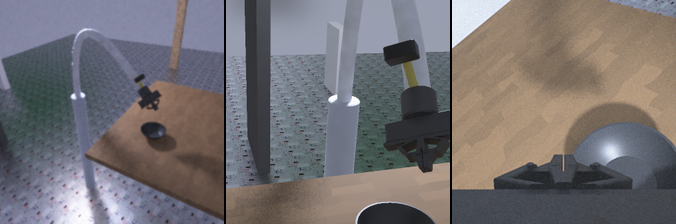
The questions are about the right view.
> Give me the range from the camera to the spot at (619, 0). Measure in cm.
208 cm
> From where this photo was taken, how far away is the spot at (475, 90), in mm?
520 mm
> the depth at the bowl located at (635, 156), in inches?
11 in
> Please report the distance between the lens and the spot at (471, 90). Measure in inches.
21 in
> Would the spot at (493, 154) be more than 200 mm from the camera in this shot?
yes
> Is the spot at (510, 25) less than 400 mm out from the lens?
no
